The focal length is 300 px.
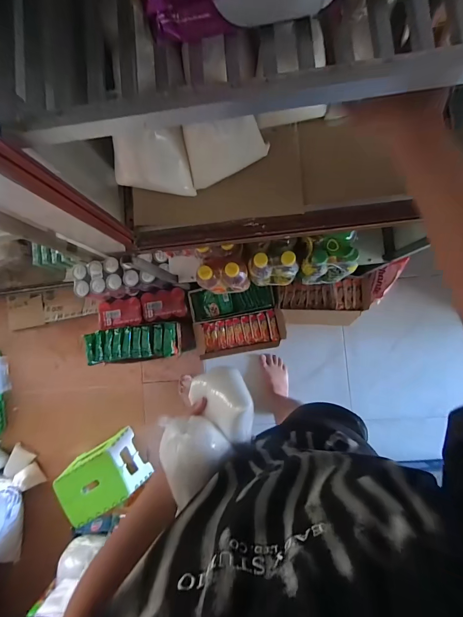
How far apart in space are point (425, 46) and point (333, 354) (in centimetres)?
125.1

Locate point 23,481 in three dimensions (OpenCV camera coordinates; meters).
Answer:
(-0.953, 0.791, 1.388)

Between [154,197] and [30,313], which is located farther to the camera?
[30,313]

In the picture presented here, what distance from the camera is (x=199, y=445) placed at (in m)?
0.459

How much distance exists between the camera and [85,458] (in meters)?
1.321

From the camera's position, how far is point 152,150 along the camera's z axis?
438 mm

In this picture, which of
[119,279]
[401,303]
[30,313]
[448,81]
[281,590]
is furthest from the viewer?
[30,313]

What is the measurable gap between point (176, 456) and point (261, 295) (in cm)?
71.3

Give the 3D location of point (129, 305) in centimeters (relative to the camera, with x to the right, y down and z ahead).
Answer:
(-39.4, -1.5, 115.4)

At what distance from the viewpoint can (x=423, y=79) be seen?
0.254 m

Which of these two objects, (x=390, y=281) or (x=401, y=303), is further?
(x=401, y=303)

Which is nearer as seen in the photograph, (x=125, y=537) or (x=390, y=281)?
(x=125, y=537)

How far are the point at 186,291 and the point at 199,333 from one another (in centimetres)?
16.1

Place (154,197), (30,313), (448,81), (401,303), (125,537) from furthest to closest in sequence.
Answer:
1. (30,313)
2. (401,303)
3. (154,197)
4. (125,537)
5. (448,81)

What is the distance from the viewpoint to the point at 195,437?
0.465 m

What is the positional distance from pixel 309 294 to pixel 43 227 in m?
0.916

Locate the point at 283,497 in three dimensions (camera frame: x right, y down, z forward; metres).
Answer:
(0.059, 0.215, 0.345)

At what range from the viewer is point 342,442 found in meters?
0.542

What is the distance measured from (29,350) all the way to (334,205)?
1660 millimetres

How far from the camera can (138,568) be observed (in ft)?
0.941

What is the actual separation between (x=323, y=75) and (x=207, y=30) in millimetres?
107

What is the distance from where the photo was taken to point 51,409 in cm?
155.6

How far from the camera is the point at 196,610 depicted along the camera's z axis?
229 mm
